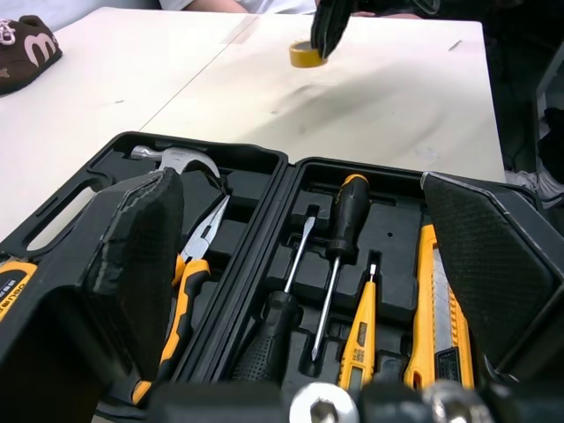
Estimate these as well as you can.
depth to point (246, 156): 11.8 inches
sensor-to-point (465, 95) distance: 15.8 inches
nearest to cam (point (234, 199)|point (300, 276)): point (300, 276)
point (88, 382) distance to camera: 2.4 inches
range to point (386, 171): 10.7 inches
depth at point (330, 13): 13.2 inches
